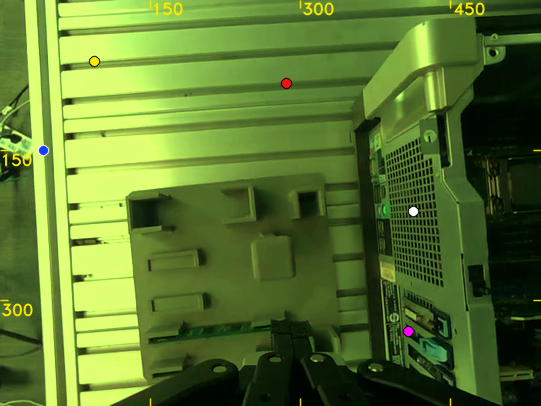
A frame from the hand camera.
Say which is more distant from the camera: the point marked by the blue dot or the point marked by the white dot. The point marked by the blue dot
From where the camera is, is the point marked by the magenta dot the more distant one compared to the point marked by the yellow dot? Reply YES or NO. NO
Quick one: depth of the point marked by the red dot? 37.8 centimetres
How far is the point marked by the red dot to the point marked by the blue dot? 28.2 centimetres
